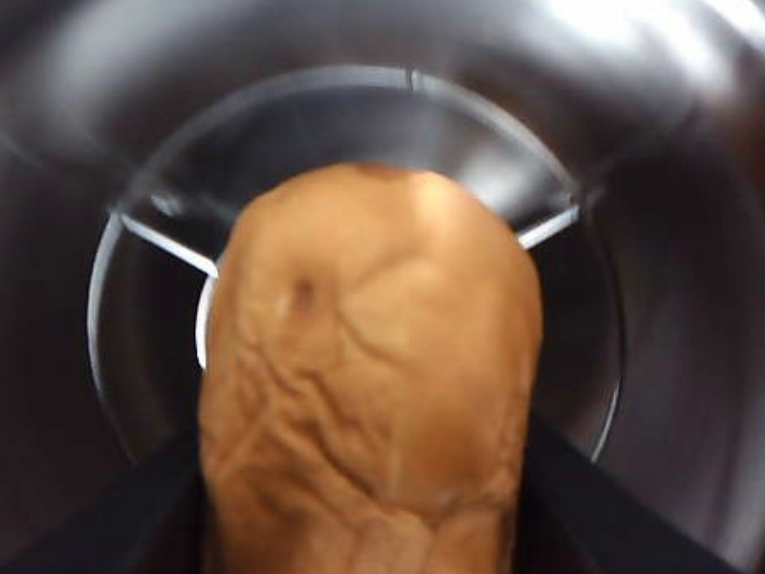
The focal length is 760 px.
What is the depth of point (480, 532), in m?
0.089
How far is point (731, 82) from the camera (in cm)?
15.2
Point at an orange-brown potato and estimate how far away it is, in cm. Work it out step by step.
Location: (373, 337)
Endpoints: (201, 396), (524, 429)
Span in pixels = sqrt((524 - 201)^2 + (429 - 396)^2) = 325 px
Real span ≈ 4.0 cm
Distance = focal length * real span / span in pixels = 760 * 4.0 / 325 = 9.4 cm
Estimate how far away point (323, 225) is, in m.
0.101
